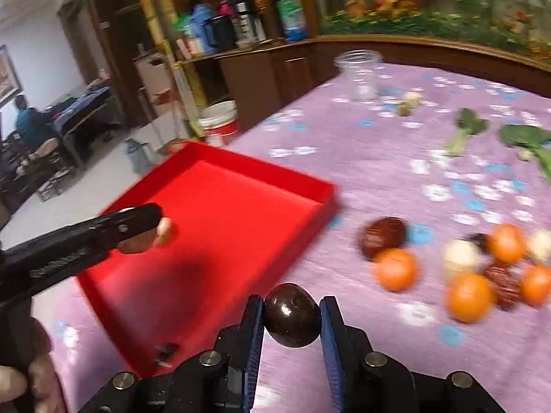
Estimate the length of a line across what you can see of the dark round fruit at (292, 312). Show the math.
Real span ≈ 2.7 cm
Endpoints: (292, 283), (292, 347)
Span in the image = 347 − 283 = 64 px
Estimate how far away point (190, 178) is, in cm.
37.0
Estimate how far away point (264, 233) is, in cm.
28.1
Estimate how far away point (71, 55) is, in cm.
301.8
